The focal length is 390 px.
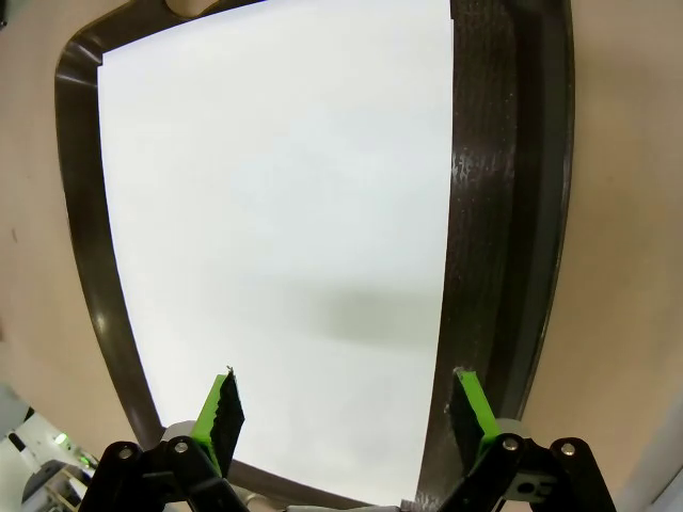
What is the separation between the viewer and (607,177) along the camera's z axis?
132 mm

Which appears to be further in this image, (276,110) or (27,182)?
(27,182)

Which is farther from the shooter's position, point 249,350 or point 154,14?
point 249,350

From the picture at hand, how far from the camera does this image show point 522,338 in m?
0.16

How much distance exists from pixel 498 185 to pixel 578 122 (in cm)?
4.5

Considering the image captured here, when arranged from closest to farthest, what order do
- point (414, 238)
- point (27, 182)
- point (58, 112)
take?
point (414, 238)
point (58, 112)
point (27, 182)

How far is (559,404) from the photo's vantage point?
6.80 inches

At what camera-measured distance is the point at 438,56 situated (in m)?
0.14

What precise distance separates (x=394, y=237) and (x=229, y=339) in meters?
0.12

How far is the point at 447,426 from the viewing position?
0.637ft

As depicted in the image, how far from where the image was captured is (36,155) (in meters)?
0.26

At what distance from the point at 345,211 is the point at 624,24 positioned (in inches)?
6.16

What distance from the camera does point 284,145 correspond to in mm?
172

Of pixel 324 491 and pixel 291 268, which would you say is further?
pixel 324 491

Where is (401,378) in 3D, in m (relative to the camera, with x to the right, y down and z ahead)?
(0.030, 0.057, 0.193)

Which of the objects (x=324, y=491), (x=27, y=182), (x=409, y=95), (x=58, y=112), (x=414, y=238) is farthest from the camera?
(x=27, y=182)

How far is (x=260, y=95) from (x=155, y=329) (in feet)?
0.59

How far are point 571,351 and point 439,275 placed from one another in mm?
78

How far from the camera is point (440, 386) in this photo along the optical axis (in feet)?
0.61

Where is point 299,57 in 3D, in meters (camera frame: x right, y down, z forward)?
(-0.020, -0.095, 0.154)

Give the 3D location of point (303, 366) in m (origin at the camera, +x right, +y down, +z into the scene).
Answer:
(-0.023, 0.056, 0.213)

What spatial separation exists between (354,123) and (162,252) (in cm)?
14.5

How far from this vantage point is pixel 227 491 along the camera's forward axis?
7.1 cm
